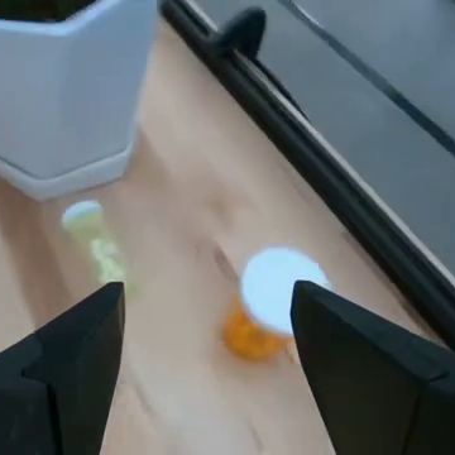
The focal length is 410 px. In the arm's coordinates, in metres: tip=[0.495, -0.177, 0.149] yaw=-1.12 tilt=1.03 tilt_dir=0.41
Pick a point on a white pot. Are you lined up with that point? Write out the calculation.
White pot: pixel (38, 81)
Where the gripper would land if lowered straight down: (177, 428)
Gap right in the picture ~ -0.078 m
Gap up in the picture ~ 0.135 m
Picture right, in the arm's axes = (cos(yaw), sin(yaw)) = (cos(-1.12), sin(-1.12)) = (0.436, -0.900)
Picture up, in the arm's axes = (-sin(yaw), cos(yaw)) = (0.900, 0.436)
Move = gap right * picture right + gap up * picture up = -0.078 * (0.436, -0.900) + 0.135 * (0.900, 0.436) = (0.087, 0.129) m
Target = tip + move = (0.495, -0.177) + (0.087, 0.129) = (0.582, -0.048) m
Distance to move = sqrt(0.087**2 + 0.129**2) = 0.156 m
Lined up (within 0.02 m)? 0.156 >= 0.02, so no
